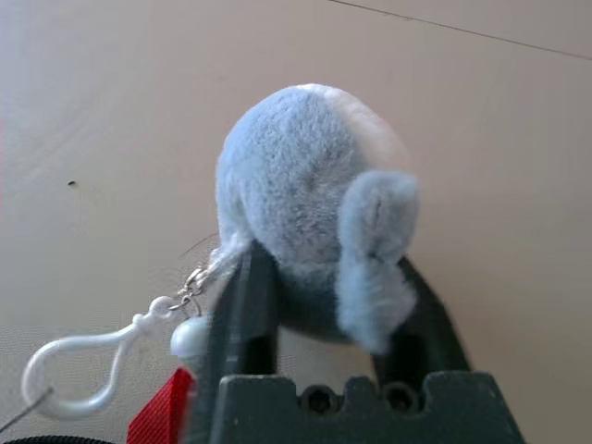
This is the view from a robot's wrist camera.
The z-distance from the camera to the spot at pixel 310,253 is 10 centimeters.
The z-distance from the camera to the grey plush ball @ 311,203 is 9 centimeters.
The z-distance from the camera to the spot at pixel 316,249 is 10 centimeters.
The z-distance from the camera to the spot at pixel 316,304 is 10 centimeters.
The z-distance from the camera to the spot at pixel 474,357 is 13 centimeters.
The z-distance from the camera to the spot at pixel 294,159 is 10 centimeters.
